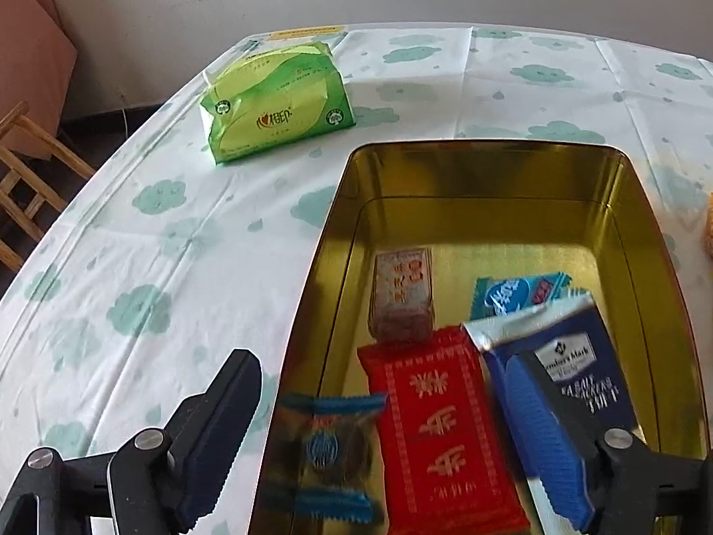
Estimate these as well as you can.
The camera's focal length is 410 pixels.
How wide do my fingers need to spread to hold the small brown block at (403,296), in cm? 3.1 centimeters
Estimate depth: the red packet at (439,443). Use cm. 16.5 centimeters
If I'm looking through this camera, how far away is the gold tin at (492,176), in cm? 25.6 centimeters
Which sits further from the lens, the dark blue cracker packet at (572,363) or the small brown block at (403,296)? the small brown block
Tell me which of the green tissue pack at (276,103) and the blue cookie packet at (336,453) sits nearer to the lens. the blue cookie packet
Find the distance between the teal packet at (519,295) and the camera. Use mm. 184 millimeters
